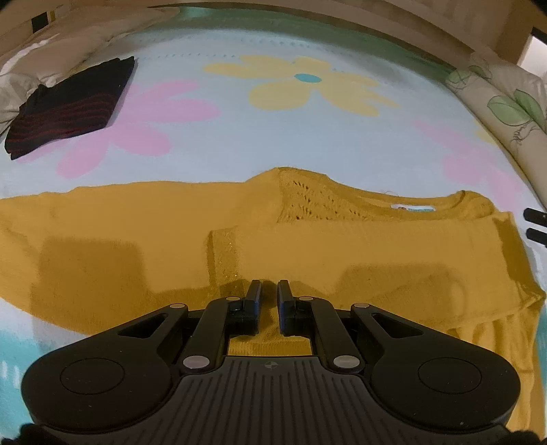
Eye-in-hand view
The camera sees the surface at (298,309) at a depth of 107 millimeters.
In this image, the depth of the surface at (179,423) is roughly 38 millimeters.
Measured from the camera, the surface at (392,360) is 58 millimeters away.
From where the picture was taken, the surface at (151,102) is about 285 millimeters away.
